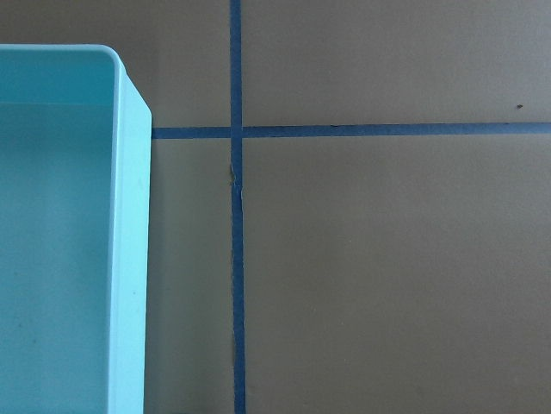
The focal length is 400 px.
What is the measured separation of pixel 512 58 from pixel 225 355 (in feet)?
1.259

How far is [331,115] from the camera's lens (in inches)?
14.48

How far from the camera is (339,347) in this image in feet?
1.181

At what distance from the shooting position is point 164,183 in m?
0.361

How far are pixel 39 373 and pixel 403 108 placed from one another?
40.4cm

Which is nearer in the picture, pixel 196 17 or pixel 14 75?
pixel 14 75

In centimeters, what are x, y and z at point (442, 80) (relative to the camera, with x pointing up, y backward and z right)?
(11.7, -37.2, 15.5)

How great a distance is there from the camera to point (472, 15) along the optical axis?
375 mm

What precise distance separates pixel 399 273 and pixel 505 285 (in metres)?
0.099

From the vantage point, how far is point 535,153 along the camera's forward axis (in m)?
0.371

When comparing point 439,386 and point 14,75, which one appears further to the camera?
point 439,386

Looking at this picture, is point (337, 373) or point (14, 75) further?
point (337, 373)

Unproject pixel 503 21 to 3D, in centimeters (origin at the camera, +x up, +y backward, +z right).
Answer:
(17.4, -37.5, 21.5)

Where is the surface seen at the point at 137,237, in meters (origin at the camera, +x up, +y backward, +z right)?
(-0.025, -0.314, -0.110)

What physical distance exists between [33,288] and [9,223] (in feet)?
0.200

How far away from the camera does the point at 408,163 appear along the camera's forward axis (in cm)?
36.8

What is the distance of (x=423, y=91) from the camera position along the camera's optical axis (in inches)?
14.59

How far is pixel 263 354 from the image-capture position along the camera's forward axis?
35.8 cm

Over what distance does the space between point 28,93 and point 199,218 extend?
7.03 inches

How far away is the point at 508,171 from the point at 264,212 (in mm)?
230

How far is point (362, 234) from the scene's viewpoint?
364 mm
